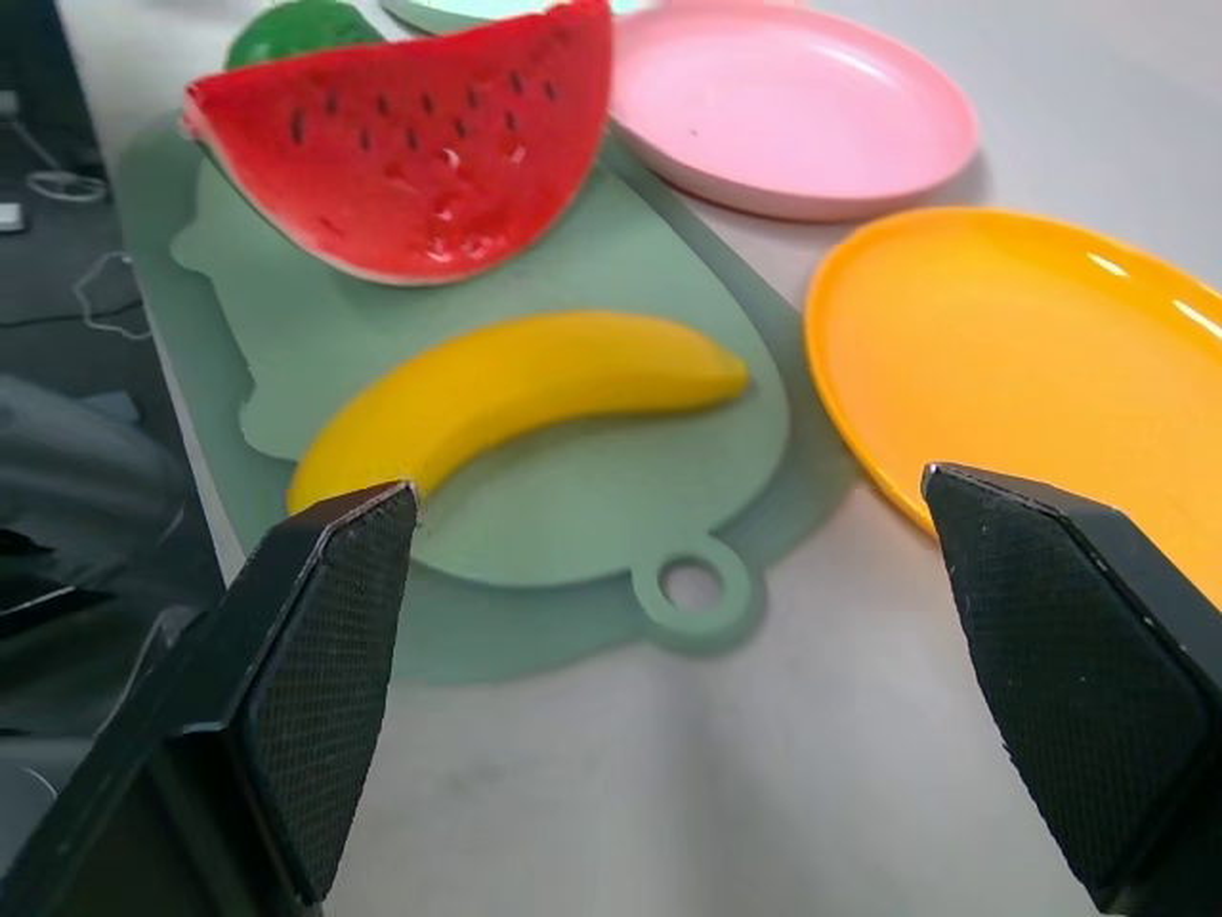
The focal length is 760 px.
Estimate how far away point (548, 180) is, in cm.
29.1
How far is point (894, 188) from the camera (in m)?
0.34
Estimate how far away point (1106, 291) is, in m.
0.31
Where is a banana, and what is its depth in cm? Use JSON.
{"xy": [503, 381], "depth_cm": 21.5}
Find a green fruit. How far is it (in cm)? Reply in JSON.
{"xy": [273, 37], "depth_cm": 29.1}
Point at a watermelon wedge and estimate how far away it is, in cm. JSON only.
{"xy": [417, 161], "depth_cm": 25.5}
